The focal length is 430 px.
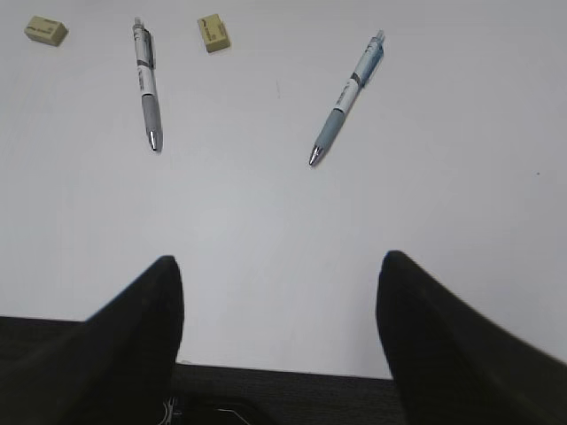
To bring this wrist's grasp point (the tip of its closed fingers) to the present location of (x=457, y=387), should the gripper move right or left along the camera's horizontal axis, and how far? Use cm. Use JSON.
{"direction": "right", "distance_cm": 3.0}

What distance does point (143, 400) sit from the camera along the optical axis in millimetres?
92

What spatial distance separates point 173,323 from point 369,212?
0.822 feet

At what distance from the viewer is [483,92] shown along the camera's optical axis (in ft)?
1.220

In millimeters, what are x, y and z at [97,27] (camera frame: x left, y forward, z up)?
(183, 428, 165)

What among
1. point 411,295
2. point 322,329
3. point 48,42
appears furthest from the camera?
point 48,42

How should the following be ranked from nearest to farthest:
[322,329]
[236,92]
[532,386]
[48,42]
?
1. [532,386]
2. [322,329]
3. [236,92]
4. [48,42]

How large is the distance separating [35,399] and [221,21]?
0.397m

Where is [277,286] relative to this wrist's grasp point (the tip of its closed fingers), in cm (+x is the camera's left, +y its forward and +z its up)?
(0.4, 20.5, -4.2)

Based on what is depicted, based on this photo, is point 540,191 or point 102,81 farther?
point 102,81

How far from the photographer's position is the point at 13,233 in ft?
1.171

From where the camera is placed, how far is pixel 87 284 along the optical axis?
0.337 meters

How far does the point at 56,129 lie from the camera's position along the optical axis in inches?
15.33

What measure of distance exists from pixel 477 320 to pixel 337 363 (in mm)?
239

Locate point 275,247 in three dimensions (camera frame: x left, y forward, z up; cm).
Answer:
(0.7, 33.6, -4.0)

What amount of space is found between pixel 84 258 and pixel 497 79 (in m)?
0.373

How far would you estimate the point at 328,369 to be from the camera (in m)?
0.303

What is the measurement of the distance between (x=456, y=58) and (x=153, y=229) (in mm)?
298

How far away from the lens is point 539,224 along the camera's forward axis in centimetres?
32.9

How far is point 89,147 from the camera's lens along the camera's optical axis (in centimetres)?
38.0

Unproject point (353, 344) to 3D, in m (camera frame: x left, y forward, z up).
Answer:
(-0.049, 0.308, -0.105)

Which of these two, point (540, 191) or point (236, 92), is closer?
point (540, 191)

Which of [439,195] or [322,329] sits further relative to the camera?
[439,195]

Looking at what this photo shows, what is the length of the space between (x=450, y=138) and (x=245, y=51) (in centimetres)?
19.9

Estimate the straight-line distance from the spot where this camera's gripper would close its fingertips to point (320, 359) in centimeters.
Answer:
20.7

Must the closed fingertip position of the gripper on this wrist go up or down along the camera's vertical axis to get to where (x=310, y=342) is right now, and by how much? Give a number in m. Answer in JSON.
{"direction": "down", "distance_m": 0.079}

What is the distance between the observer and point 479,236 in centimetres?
32.8
